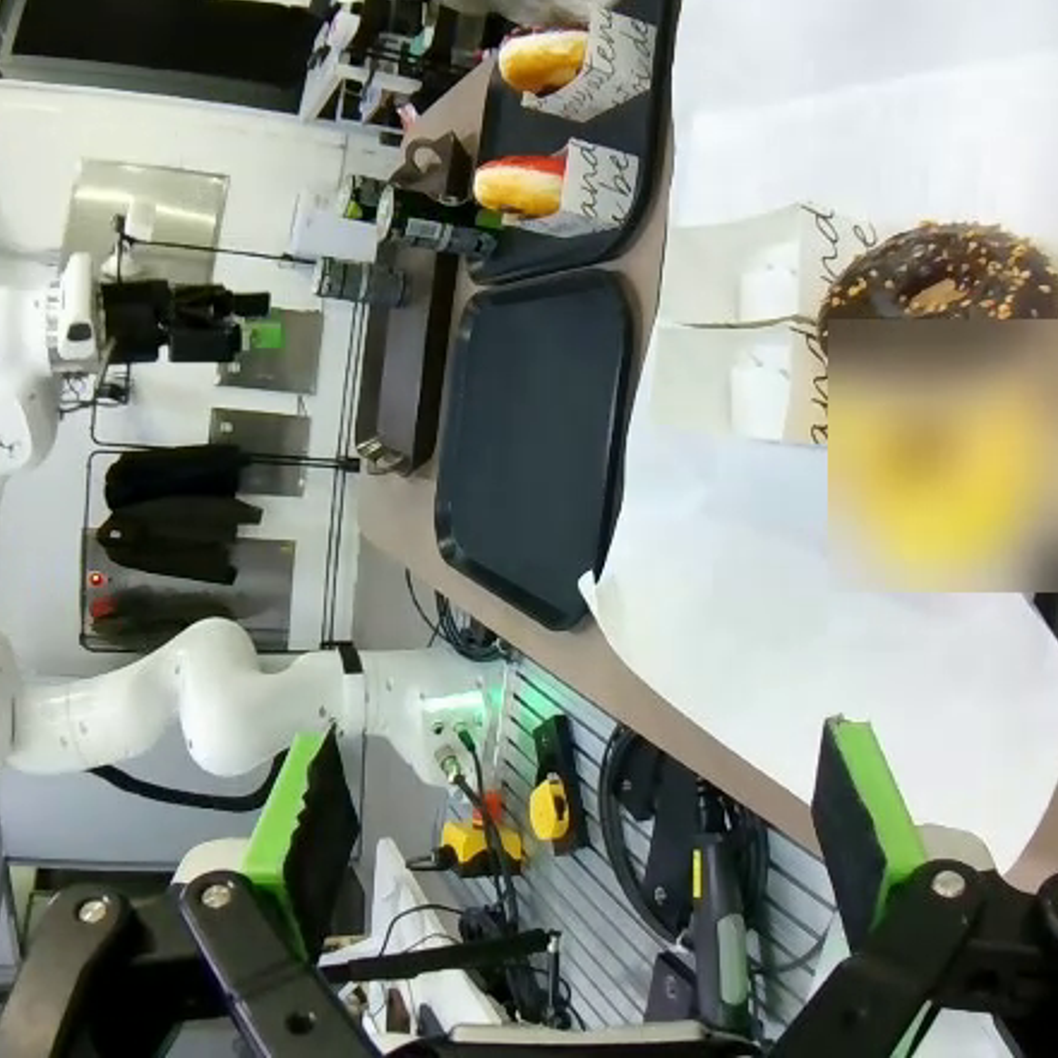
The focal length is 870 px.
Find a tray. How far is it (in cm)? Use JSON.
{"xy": [529, 476], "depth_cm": 71.1}
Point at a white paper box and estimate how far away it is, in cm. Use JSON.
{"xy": [615, 75], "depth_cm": 55.6}
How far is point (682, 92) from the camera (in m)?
0.475
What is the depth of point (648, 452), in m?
0.490
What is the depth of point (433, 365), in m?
0.933
